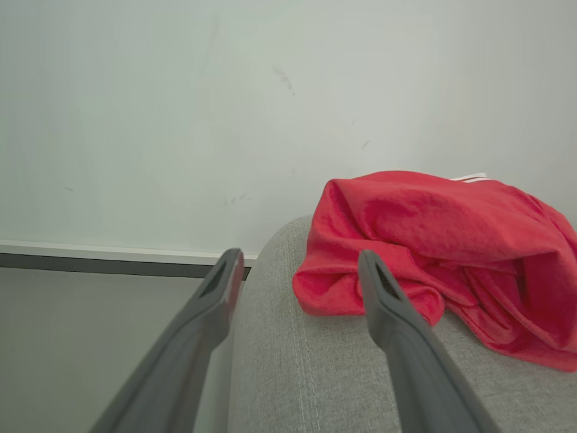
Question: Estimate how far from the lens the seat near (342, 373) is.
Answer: 16.5 centimetres

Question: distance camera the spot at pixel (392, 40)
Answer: 44.5 centimetres

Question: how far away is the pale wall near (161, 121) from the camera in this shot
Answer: 48.2 centimetres

